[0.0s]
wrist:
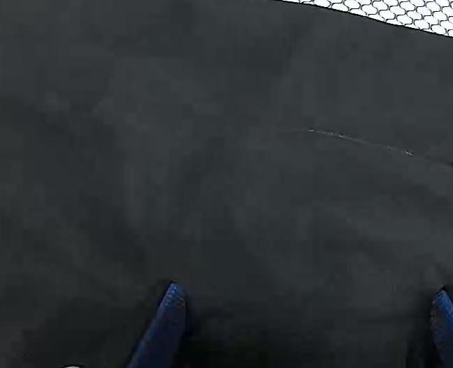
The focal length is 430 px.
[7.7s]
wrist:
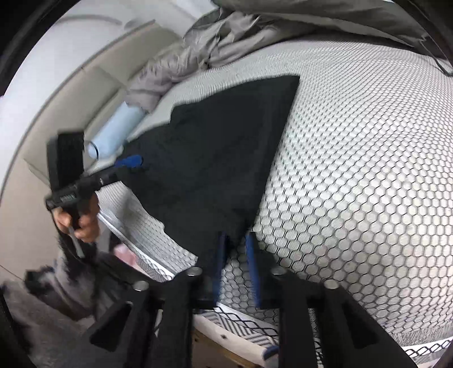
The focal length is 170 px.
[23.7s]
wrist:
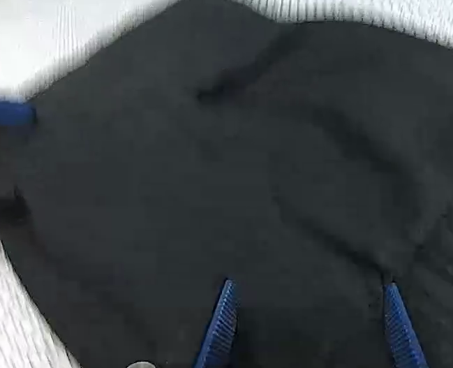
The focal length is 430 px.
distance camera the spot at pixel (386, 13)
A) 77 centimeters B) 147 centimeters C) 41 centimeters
C) 41 centimeters
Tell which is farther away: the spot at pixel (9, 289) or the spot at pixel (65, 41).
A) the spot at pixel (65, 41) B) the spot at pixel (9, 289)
A) the spot at pixel (65, 41)
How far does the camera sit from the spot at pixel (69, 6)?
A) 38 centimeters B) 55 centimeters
B) 55 centimeters
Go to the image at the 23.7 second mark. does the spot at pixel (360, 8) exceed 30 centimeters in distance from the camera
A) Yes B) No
A) Yes
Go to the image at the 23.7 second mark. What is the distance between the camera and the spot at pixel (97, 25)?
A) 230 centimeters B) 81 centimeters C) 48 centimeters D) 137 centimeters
C) 48 centimeters
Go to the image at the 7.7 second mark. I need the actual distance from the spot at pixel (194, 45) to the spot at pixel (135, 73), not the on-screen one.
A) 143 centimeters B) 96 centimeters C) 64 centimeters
B) 96 centimeters
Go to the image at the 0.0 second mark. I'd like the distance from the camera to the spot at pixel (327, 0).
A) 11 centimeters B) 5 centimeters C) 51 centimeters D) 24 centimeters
D) 24 centimeters
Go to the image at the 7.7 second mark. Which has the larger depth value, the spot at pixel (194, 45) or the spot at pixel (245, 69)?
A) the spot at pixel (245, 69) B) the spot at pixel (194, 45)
B) the spot at pixel (194, 45)
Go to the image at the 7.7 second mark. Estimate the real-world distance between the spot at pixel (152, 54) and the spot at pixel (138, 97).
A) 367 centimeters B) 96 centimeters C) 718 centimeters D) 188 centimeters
B) 96 centimeters
